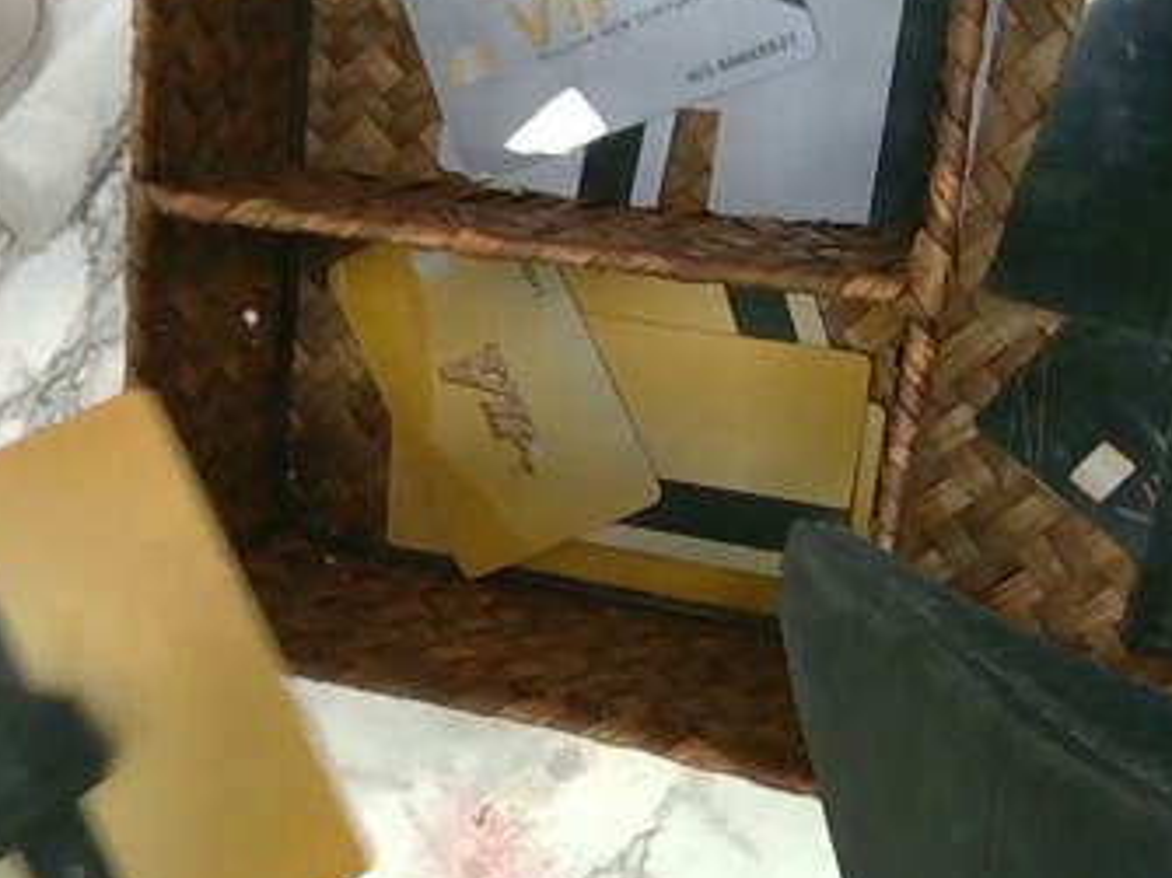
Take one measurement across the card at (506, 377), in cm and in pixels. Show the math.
Real size ≈ 5.3 cm
Edge pixels: (397, 427), (588, 340)
Size in the image = sqrt((588 - 397)^2 + (427 - 340)^2) = 210 px
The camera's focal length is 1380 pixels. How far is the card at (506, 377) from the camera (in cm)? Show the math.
Depth = focal length * real size / size in the image = 1380 * 5.3 / 210 = 34.8 cm
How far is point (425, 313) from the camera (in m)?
0.337
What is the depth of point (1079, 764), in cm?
8.0
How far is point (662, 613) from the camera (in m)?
0.329
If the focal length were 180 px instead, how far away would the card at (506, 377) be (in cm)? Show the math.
Depth = focal length * real size / size in the image = 180 * 5.3 / 210 = 4.5 cm
